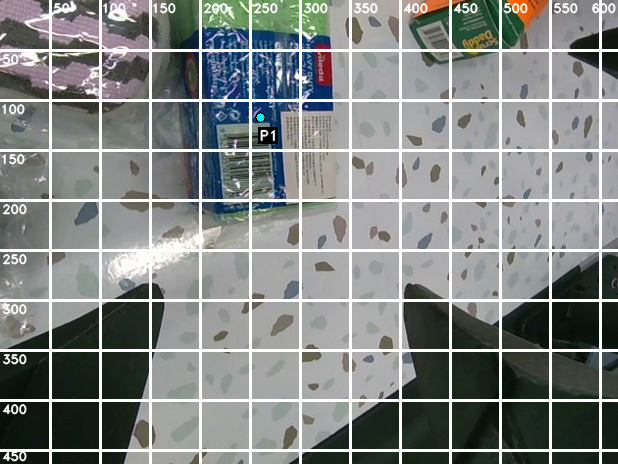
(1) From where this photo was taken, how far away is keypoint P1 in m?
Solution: In camera coordinates, keypoint P1 has a depth of 0.220 m.
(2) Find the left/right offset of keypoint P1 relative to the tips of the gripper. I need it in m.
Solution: I need to move sideways to line up with keypoint P1, and the move is 0.014 m left.
